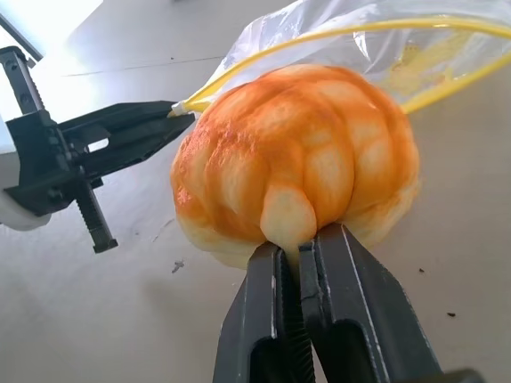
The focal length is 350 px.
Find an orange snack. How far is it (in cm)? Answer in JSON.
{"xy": [304, 149], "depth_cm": 8.3}
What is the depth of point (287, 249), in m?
0.080
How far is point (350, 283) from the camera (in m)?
0.066
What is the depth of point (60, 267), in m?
0.273
